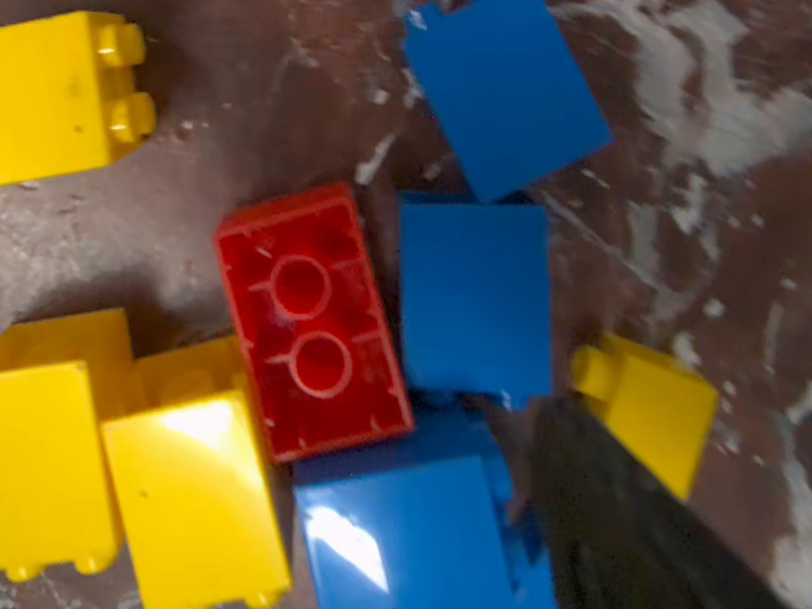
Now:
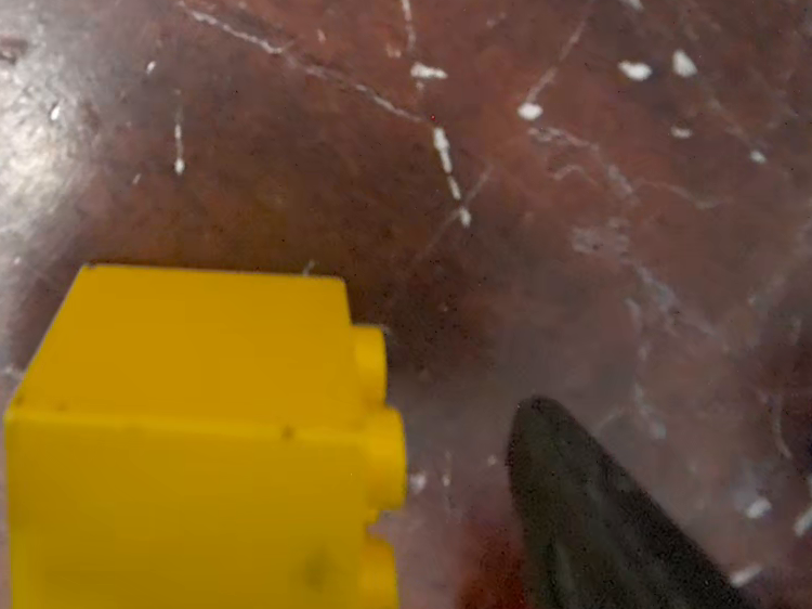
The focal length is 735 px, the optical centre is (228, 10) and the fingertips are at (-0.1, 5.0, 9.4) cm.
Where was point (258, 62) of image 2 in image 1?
out of view
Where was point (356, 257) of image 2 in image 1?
[128, 1]
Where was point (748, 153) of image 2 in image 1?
out of view
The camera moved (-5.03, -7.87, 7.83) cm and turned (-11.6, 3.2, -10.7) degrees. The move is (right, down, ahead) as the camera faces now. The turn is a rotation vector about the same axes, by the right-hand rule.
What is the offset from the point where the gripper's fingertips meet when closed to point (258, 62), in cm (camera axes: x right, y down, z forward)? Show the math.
In image 1: out of view, so can't triangulate
Estimated depth ≈ 10.3 cm
Right of the camera = (x - centre x) · depth / focal length = (258 - 228) · 10.3 / 735 = 0.4 cm
Down from the camera = (y - centre y) · depth / focal length = (62 - 10) · 10.3 / 735 = 0.7 cm
Offset = (right, down, depth) - fingertips = (0.4, 0.7, 10.3) - (-0.1, 5.0, 9.4) = (0.5, -4.3, 0.9) cm
Between the fingers? no
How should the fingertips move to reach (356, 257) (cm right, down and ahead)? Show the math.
In image 1: (128, 1)
Lens distortion: small
With the camera's turn undone = (128, 1) rotated by (11.6, -3.2, 10.7) degrees = (101, -173)
Disparity in y = -173 - 257 = -430 px
Pixels from centre = -173 - 10 = -183 px
Depth = (focal length · move down - pixels from centre · move ahead) / disparity = (735 · (-7.87) - (-183) · 7.83) / (-430) = (-5784.45 - (-1432.89)) / (-430) = -4351.56 / (-430) = 10.1 cm
Right of the camera ≈ 1.8 cm
Down from the camera ≈ 3.2 cm
Offset = (right, down, depth) - fingertips = (1.8, 3.2, 10.1) - (-0.1, 5.0, 9.4) = (1.9, -1.8, 0.7) cm
Between the fingers? maybe
